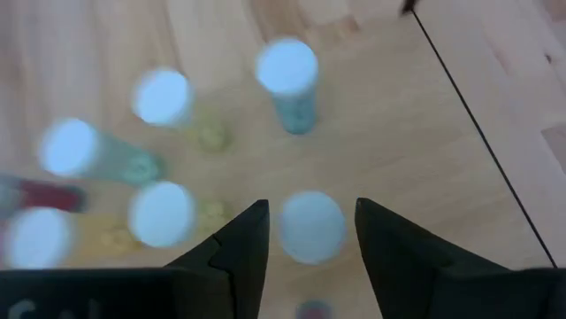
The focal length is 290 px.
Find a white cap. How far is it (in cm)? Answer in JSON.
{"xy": [311, 227], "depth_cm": 10.5}
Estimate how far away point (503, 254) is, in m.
0.153
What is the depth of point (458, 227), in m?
0.158
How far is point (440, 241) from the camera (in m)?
0.070
